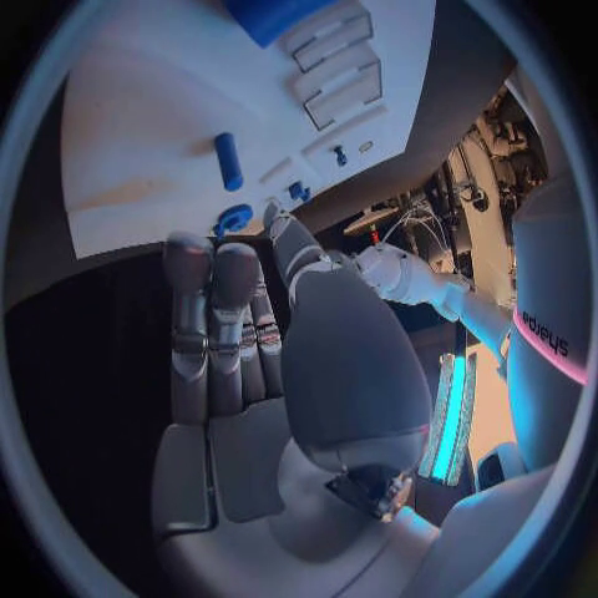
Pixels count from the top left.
[request] camera to the point at (376, 267) distance pls
In mm, please.
[reply] ~359 mm
[request] What is the direct line distance between the point at (376, 267) and the point at (422, 289)? In mm, please.
[reply] ~174 mm
[request] Could you estimate how far the point at (206, 216) is from the camera? In mm, please.
[reply] ~228 mm
[request] Where along the depth axis is the point at (336, 168), counting from the camera? In mm, please.
[reply] ~249 mm
[request] distance camera the point at (422, 289)
In mm, please.
[reply] ~388 mm
[request] is the point at (419, 285) nearer to camera compared to the point at (242, 206)
(Y/N)
[reply] N
[request] If you measured straight from the point at (336, 168) to the point at (419, 285) with a ruler, what would you get? In mm, please.
[reply] ~333 mm
